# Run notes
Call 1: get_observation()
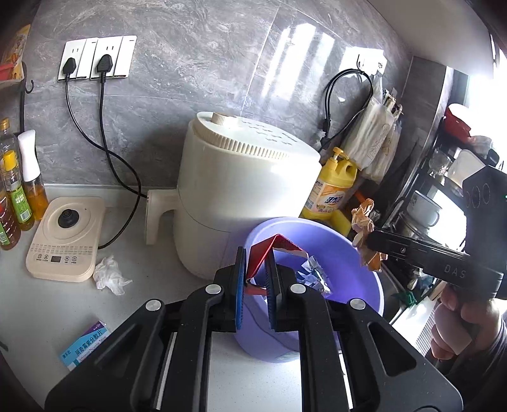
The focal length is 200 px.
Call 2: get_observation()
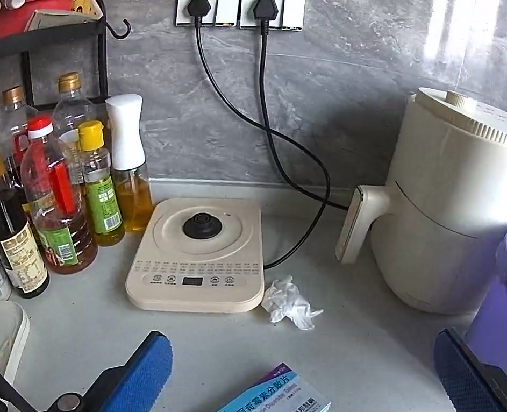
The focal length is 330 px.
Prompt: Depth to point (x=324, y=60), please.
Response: Close to 438 millimetres.

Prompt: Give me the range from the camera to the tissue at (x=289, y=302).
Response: The camera is 369 millimetres from the tissue at (x=289, y=302).

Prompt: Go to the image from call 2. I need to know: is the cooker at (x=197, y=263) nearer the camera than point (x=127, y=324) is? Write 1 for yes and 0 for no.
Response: 0

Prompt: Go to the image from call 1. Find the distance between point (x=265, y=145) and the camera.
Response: 225 millimetres from the camera.

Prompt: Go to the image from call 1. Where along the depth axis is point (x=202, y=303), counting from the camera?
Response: About 67 millimetres.

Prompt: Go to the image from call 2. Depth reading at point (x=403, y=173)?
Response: Point (x=403, y=173) sits about 374 millimetres away.

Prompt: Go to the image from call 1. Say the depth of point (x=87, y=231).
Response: It's about 275 millimetres away.

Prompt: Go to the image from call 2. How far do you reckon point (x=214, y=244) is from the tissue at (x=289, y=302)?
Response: The distance is about 135 millimetres.

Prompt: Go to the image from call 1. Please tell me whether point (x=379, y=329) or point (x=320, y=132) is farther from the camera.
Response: The farther one is point (x=320, y=132).

